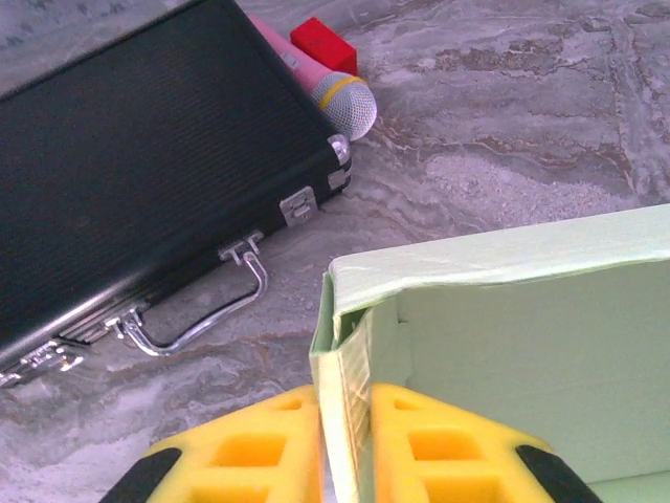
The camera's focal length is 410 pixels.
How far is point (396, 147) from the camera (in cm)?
35.6
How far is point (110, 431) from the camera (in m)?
0.289
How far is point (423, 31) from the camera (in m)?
0.400
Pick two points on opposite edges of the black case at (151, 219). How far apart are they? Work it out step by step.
Real span: about 23.5 cm
Endpoints: (73, 63), (205, 327)
Span in the image = sqrt((205 - 73)^2 + (327 - 63)^2) = 295 px
